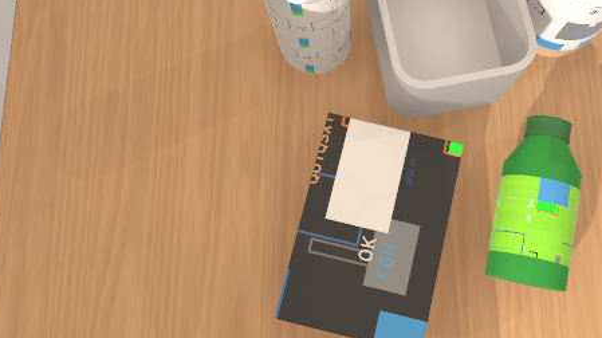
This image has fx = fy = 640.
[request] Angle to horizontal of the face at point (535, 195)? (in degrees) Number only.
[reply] 17
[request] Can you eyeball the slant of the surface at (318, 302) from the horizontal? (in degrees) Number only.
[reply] 0
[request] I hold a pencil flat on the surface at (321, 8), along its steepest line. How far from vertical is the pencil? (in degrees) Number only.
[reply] 0
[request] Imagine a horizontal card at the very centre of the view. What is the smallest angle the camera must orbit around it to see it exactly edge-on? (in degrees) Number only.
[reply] 80
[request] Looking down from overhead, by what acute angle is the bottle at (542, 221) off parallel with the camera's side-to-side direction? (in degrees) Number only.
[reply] 76
